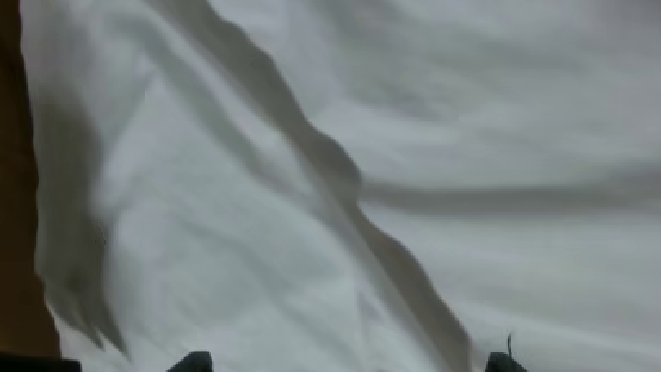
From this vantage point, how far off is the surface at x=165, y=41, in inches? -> 11 inches
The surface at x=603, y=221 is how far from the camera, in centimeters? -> 17 centimeters
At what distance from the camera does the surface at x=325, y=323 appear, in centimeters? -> 25 centimeters
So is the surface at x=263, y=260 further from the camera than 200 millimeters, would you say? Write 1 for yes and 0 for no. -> 1
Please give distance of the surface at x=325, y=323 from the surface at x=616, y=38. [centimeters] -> 17 centimeters
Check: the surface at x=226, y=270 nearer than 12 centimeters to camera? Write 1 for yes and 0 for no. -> 0
